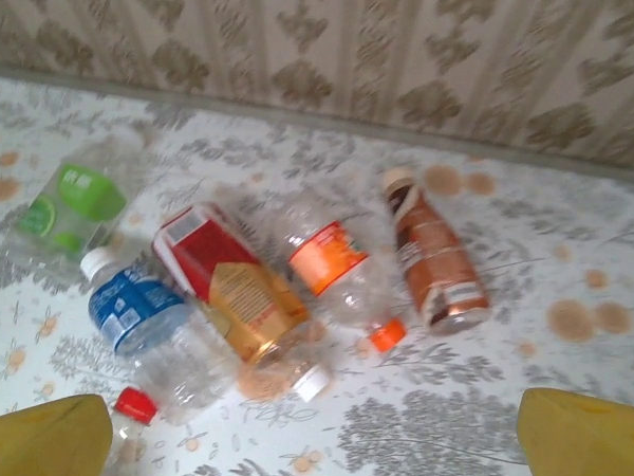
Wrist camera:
Fingertips to the red-and-yellow bottle @ (x=238, y=287), what's the distance?
A) 41.1 centimeters
B) 23.0 centimeters

B) 23.0 centimeters

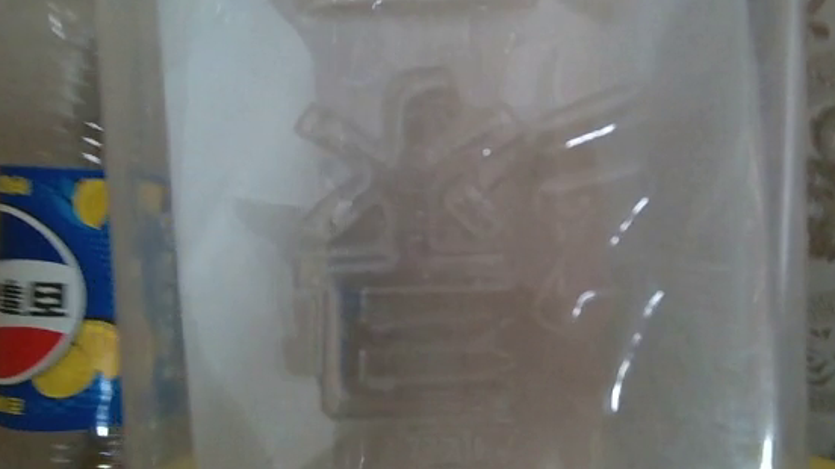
Fingertips to the Pepsi bottle @ (x=37, y=294), what's the distance?
A) 21.4 centimeters
B) 14.8 centimeters

B) 14.8 centimeters

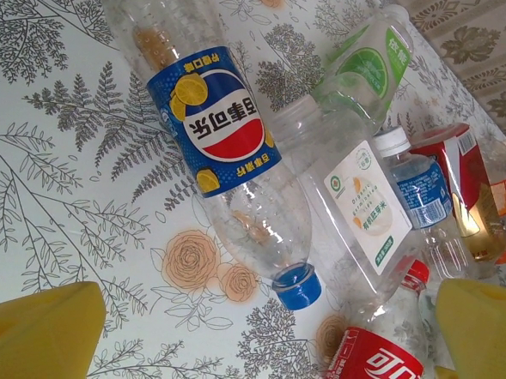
Fingertips to the coca-cola bottle @ (x=372, y=357), what's the distance?
A) 32.7 centimeters
B) 19.6 centimeters

B) 19.6 centimeters

